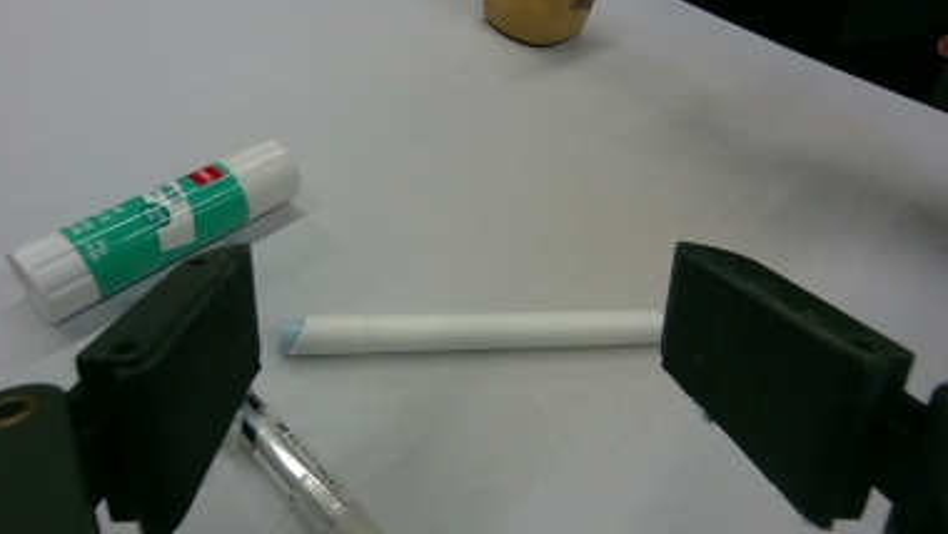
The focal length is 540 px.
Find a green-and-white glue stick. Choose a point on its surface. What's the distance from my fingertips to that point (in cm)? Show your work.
Where the fingertips would meet: pixel (464, 270), depth ≈ 11.4 cm
Green-and-white glue stick: pixel (158, 228), depth ≈ 17.6 cm
Forward = object depth − fingertip depth = 17.6 − 11.4 = 6.2 cm
Right of the fingertips ≈ -9.4 cm
Down from the fingertips ≈ -1.0 cm
Straight-line distance = √(forward² + right² + down²) = √(6.2² + (-9.4)² + (-1.0)²) = 11.3 cm
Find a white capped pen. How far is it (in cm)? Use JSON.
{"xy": [470, 333], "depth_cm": 18.6}
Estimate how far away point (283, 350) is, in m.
0.171
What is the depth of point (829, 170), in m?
0.343
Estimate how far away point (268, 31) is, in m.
0.335
